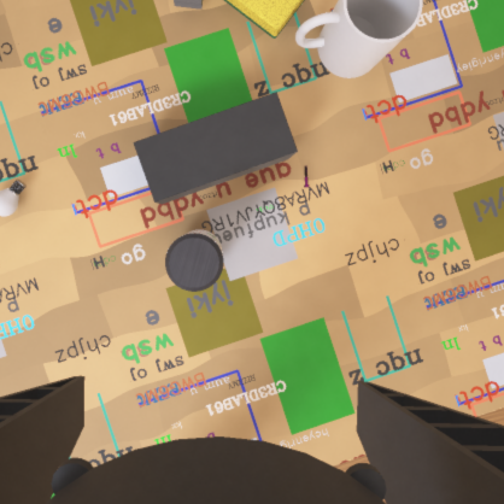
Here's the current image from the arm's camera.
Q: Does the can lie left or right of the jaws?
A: The lateral correction needed for the can is to the left.
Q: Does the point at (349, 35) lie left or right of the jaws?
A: The lateral correction needed for the point at (349, 35) is to the right.
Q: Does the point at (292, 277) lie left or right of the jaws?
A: The lateral correction needed for the point at (292, 277) is to the right.
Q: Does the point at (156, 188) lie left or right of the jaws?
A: The lateral correction needed for the point at (156, 188) is to the left.
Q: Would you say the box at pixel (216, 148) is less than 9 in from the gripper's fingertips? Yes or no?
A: no
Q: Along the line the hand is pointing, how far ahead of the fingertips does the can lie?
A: To be level with the can, the gripper must still advance 11.4 in.
